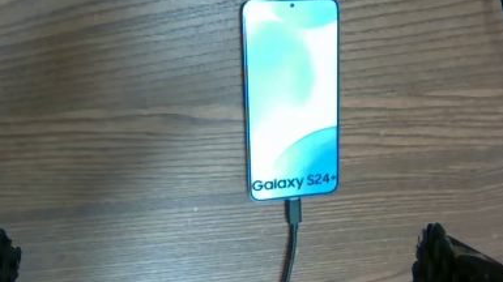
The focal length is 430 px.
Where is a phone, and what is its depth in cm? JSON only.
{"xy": [290, 24], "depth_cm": 31.9}
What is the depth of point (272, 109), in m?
0.329
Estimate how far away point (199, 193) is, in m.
0.339
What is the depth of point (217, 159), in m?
0.337
